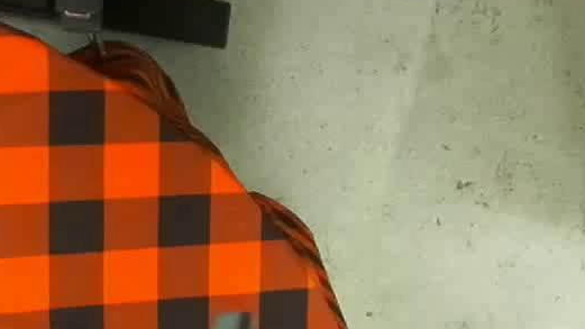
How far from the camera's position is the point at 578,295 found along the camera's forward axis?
1.515 m

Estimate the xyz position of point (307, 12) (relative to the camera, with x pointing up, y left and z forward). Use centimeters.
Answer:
(24.5, -2.5, 138.0)

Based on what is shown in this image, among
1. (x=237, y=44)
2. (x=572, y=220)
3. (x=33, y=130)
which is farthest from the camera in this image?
(x=572, y=220)

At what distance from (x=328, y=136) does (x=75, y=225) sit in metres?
0.811

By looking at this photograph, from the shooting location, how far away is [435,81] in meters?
1.438

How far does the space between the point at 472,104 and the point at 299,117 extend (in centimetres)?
31.4

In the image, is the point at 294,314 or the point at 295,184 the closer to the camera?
the point at 294,314

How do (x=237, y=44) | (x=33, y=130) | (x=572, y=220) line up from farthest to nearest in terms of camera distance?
(x=572, y=220) → (x=237, y=44) → (x=33, y=130)

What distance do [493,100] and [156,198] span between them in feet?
3.155

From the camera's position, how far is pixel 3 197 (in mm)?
607

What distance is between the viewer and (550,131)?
1.494 meters

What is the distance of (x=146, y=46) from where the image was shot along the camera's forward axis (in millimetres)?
1332

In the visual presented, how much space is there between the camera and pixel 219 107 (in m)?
1.352

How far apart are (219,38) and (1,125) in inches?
27.92

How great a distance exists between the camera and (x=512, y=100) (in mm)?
1475

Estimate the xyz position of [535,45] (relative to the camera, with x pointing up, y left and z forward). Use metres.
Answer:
(0.210, -0.433, 1.487)

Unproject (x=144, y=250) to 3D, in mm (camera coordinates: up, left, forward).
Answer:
(-67, 113, 630)

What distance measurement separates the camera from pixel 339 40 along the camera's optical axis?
1394 millimetres

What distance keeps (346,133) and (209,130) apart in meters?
0.231

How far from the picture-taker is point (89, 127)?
0.620m

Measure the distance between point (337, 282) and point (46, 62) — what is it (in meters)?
0.879

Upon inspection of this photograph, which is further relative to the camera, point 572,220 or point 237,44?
point 572,220

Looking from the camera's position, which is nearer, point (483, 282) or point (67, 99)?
point (67, 99)
